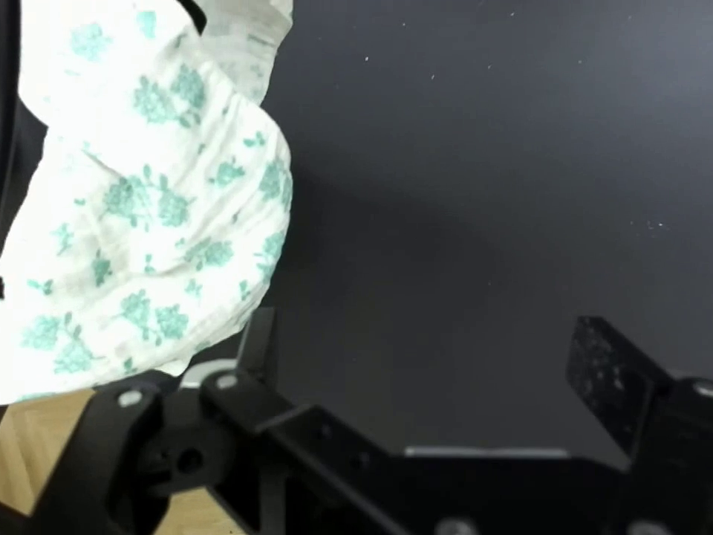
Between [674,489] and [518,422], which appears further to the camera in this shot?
[518,422]

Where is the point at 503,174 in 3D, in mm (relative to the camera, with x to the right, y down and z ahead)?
(91, -59, 348)

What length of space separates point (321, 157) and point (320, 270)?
79 mm

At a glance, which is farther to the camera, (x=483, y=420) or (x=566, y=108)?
(x=483, y=420)

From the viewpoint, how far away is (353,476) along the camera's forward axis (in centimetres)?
8.1

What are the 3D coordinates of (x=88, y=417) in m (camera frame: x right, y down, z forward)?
(-0.050, 0.028, 0.098)

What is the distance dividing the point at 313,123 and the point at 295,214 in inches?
2.50

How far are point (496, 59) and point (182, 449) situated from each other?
0.31 meters

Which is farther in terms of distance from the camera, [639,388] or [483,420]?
[483,420]

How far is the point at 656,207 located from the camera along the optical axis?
1.078ft

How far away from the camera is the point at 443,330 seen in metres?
0.37

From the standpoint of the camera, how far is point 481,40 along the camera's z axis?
1.124ft

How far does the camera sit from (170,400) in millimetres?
114

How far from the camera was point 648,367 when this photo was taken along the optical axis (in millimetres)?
131

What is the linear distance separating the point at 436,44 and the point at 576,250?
156 millimetres

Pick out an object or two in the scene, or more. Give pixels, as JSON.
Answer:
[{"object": "cloth", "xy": [143, 208]}]

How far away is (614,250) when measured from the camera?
33.7 centimetres

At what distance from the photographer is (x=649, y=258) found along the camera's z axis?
1.092 feet
